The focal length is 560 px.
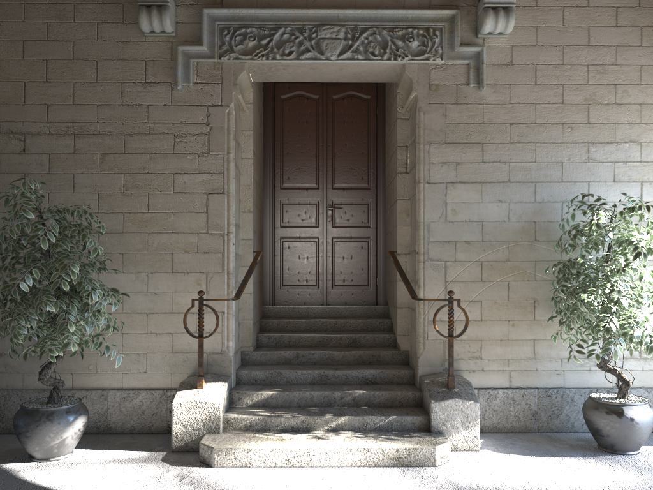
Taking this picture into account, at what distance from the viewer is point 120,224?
3855mm

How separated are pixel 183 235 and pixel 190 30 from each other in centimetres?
141

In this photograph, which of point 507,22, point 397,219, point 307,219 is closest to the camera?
point 507,22

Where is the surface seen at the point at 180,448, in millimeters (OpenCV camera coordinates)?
(-890, 1075, 3436)

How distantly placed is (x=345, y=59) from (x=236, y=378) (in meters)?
2.34

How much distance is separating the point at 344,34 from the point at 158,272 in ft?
6.77

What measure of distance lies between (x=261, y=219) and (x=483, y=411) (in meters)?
2.37

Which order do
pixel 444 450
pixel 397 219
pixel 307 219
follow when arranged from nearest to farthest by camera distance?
pixel 444 450, pixel 397 219, pixel 307 219

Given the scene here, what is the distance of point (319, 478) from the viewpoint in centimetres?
299

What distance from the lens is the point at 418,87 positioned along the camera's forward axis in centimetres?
389

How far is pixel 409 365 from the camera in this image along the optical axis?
4221mm

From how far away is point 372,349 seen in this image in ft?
14.3

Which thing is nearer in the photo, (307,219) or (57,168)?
(57,168)

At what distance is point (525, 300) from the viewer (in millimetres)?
3883

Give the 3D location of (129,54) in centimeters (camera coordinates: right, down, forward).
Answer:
(-135, -148, 387)

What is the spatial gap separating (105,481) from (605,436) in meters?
2.87

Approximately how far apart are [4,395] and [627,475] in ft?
12.8

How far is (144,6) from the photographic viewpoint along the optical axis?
12.1 feet

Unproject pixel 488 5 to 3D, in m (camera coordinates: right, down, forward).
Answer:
(1.06, -1.75, 3.71)

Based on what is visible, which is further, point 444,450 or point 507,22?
point 507,22

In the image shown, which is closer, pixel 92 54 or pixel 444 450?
pixel 444 450

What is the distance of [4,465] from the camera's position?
3.20 metres

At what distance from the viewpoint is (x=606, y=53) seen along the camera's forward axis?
12.8 feet
